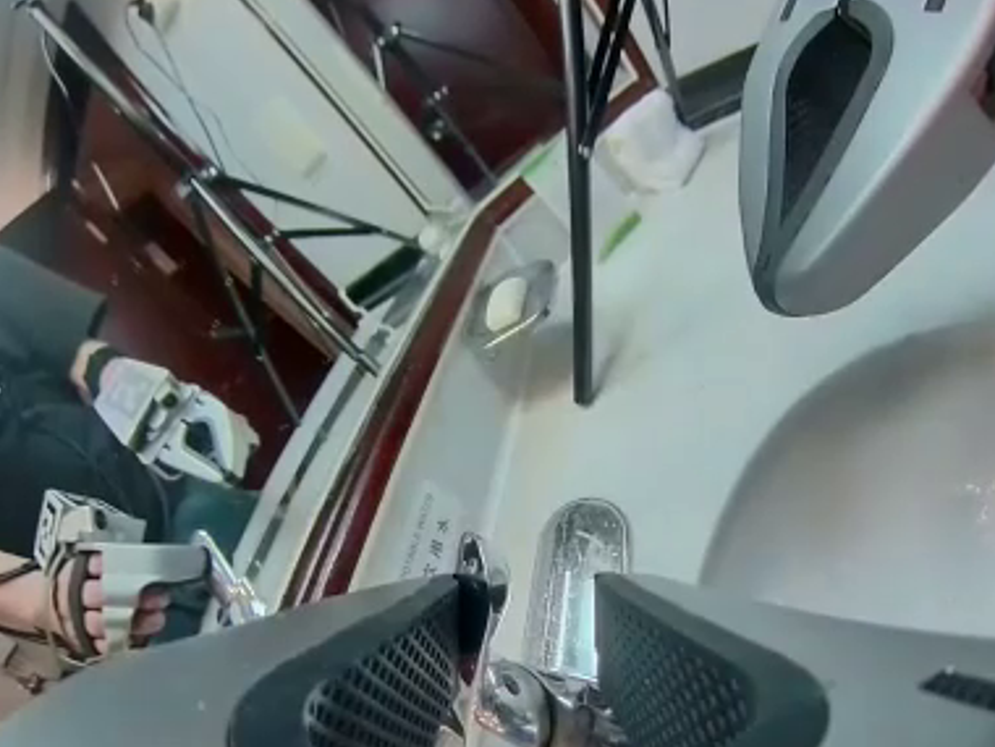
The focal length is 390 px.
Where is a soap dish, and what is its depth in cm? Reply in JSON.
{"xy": [540, 276], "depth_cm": 34.3}
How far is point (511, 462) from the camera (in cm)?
33.7
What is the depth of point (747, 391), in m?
0.25
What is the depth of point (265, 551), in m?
0.49
